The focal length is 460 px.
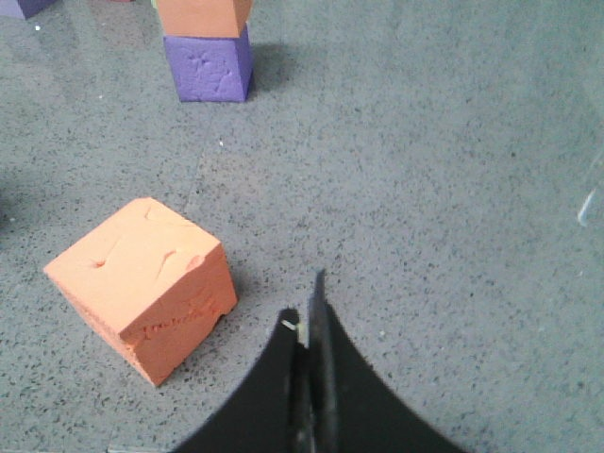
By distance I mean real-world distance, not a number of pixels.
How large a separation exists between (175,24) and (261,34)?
148mm

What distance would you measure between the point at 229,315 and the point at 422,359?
0.109 m

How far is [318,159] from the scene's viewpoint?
35.7 centimetres

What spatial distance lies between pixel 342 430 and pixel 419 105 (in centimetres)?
36.6

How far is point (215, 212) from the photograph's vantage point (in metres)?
0.325

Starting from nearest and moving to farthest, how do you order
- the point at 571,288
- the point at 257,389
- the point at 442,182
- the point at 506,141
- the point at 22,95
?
the point at 257,389 < the point at 571,288 < the point at 442,182 < the point at 506,141 < the point at 22,95

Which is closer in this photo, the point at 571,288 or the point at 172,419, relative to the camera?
the point at 172,419

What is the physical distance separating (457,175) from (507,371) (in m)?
0.147

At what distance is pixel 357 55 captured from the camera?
456mm

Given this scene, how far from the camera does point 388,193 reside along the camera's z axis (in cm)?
33.0

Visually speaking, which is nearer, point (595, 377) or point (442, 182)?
point (595, 377)

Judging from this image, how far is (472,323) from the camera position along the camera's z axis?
26.0 centimetres

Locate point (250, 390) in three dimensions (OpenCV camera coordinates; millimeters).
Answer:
(-8, 29, 78)

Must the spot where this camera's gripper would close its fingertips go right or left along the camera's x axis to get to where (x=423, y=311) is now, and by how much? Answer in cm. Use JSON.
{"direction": "right", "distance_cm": 6.8}

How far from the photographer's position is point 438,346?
0.252 meters

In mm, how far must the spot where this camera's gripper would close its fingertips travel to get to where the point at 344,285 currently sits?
166

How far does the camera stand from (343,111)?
396 millimetres

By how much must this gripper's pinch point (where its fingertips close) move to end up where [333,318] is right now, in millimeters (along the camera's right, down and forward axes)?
(5, -8, -11)

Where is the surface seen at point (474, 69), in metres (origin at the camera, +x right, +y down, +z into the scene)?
(0.160, -0.134, 0.428)

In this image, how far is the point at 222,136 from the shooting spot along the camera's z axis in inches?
15.02

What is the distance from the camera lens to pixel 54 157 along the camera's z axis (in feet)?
1.226

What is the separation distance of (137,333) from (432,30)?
41.9cm

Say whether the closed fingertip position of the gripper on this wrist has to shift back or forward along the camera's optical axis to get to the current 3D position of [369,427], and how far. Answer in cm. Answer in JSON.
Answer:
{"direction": "back", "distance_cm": 5.0}

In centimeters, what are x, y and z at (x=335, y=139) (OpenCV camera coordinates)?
(2.9, -6.1, 37.2)

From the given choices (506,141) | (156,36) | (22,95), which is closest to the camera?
(506,141)

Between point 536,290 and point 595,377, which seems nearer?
point 595,377
